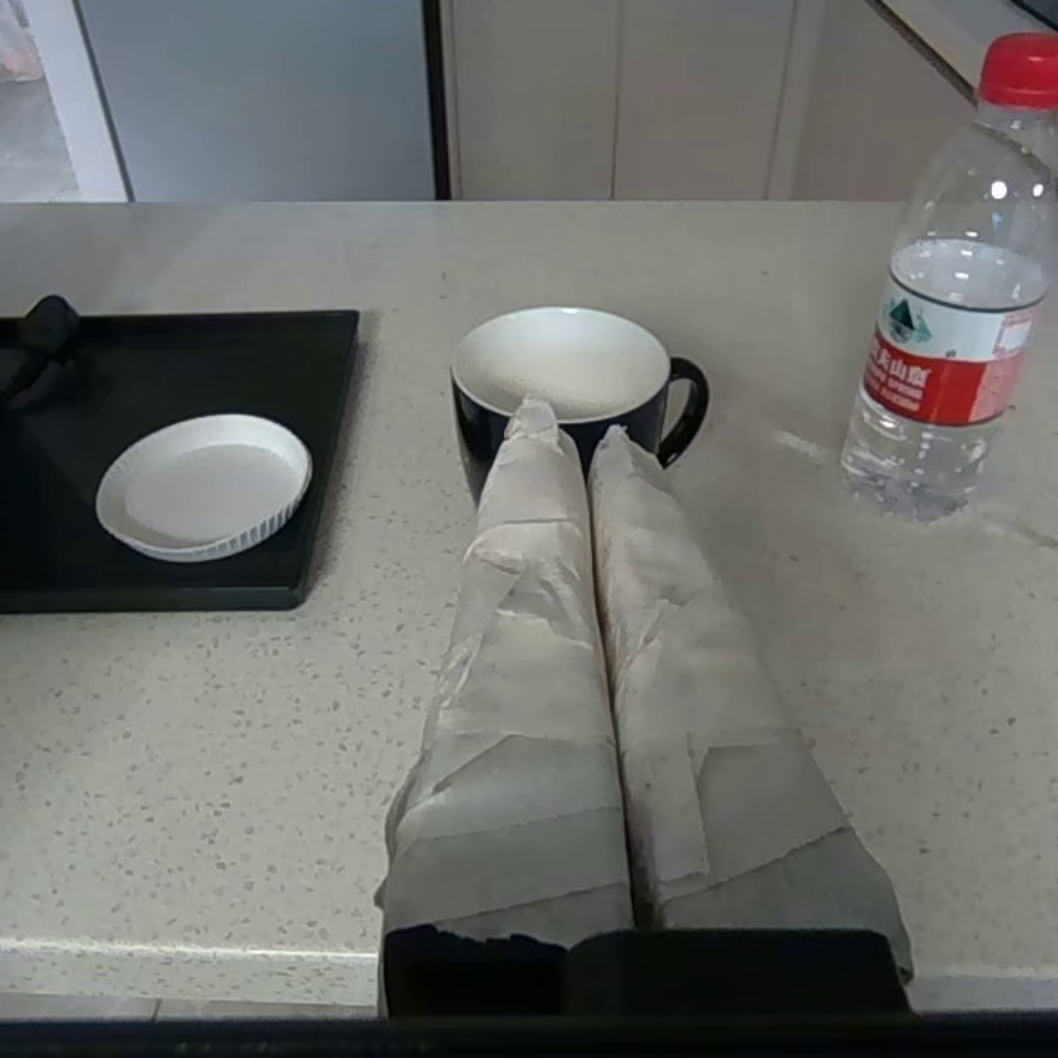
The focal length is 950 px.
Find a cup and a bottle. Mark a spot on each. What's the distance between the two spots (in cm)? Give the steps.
Cup: at (563, 369), depth: about 45.3 cm
Bottle: at (954, 294), depth: about 38.4 cm
Difference across the image: about 15.6 cm
Depth difference = 45.3 - 38.4 = 6.9 cm
Distance = sqrt(difference across the image^2 + depth difference^2) = sqrt(15.6^2 + 6.9^2) = 17.1 cm
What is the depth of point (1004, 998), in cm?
30.4
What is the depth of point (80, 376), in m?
0.546
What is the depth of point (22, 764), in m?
0.361
